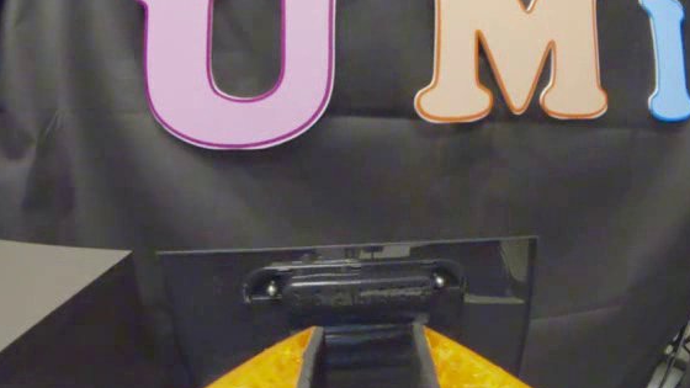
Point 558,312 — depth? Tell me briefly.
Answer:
Maybe 57.9cm.
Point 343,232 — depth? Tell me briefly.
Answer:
Maybe 53.2cm.
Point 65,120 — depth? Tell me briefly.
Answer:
Maybe 48.6cm.
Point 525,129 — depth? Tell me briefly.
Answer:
Maybe 50.3cm.
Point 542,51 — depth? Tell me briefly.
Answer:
Maybe 46.7cm.
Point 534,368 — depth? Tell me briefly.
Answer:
Maybe 60.2cm.
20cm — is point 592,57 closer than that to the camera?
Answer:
no
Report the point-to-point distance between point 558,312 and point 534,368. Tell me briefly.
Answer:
roughly 13.7cm
